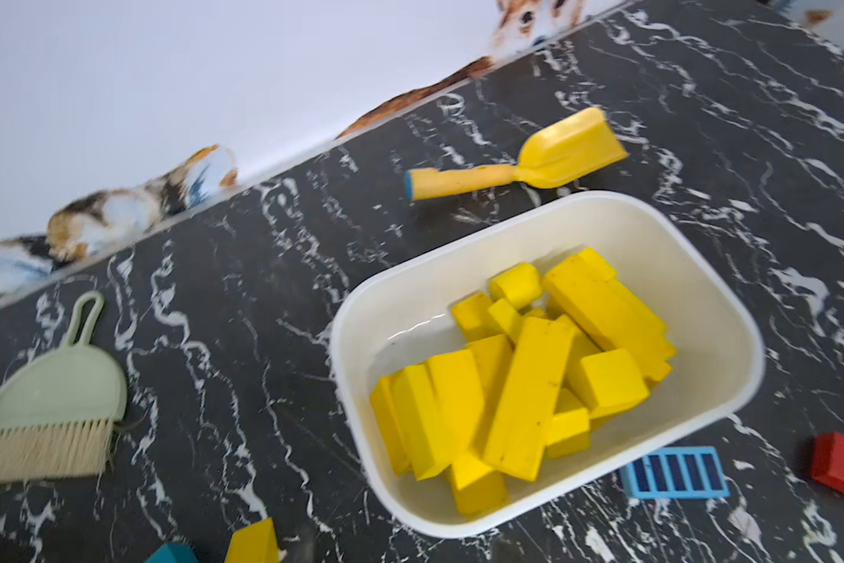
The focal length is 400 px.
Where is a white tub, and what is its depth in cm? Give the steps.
Location: (340, 364)
Opposite edges: (354, 439), (713, 269)
Size in pixels = sqrt((713 - 354)^2 + (439 - 269)^2) = 397 px
Actual size: about 24.1 cm
Depth = focal length * actual size / size in pixels = 400 * 24.1 / 397 = 24.3 cm
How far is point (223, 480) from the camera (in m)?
0.291
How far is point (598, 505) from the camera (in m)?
0.260
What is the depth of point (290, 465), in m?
0.290
